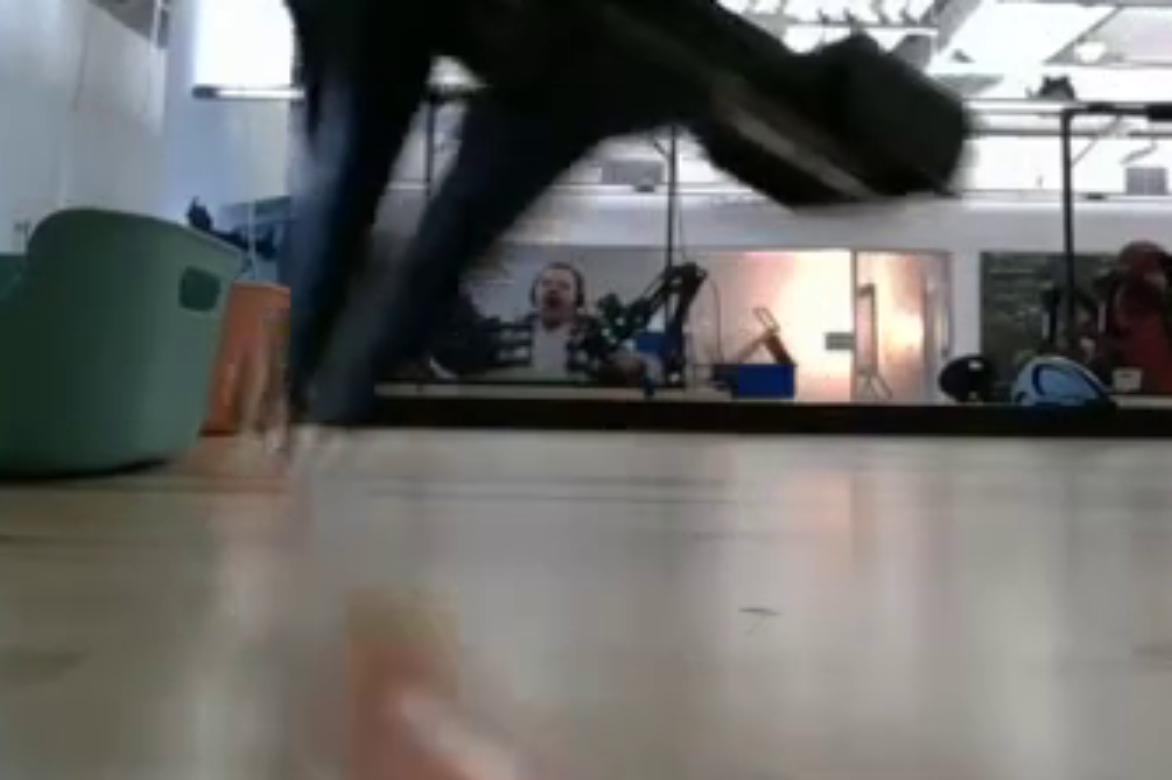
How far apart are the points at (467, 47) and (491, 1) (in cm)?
1.9
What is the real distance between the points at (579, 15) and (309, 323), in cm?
6.8
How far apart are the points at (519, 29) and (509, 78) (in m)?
0.07
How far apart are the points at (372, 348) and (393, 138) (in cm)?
3.4
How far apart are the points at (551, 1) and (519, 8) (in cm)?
5.3
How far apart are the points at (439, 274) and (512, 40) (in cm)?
10.3
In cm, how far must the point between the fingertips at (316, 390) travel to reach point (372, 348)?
1.3
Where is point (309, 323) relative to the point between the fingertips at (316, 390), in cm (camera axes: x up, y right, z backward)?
1.1, 0.1, 0.9
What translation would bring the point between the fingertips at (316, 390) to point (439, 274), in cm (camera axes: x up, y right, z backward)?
1.9, 2.1, 0.6
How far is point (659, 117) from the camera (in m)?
0.18
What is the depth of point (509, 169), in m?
0.17
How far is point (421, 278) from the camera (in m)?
0.18
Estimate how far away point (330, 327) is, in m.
0.17
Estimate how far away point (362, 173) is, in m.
0.17
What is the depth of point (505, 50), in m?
0.27
